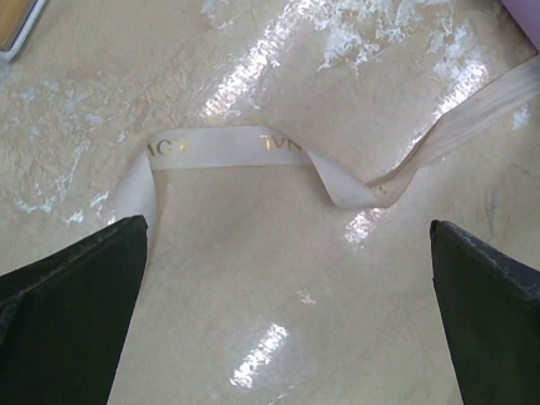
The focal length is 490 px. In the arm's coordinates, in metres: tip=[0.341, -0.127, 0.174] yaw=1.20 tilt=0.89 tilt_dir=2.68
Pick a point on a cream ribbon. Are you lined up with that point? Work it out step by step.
Cream ribbon: at (251, 144)
Going straight down, the gripper lands at: (267, 198)
Error right in the image ≈ -0.011 m
Error up in the image ≈ 0.033 m
Image right, in the arm's axes = (cos(yaw), sin(yaw)) = (cos(1.20), sin(1.20)) = (0.362, 0.932)
Image up, in the arm's axes = (-sin(yaw), cos(yaw)) = (-0.932, 0.362)
Move = error right * image right + error up * image up = -0.011 * (0.362, 0.932) + 0.033 * (-0.932, 0.362) = (-0.035, 0.002) m
Goal = tip + move = (0.341, -0.127) + (-0.035, 0.002) = (0.306, -0.125) m
Distance to move = sqrt((-0.035)^2 + 0.002^2) = 0.035 m
Lined up (within 0.02 m)? 0.035 >= 0.02, so no
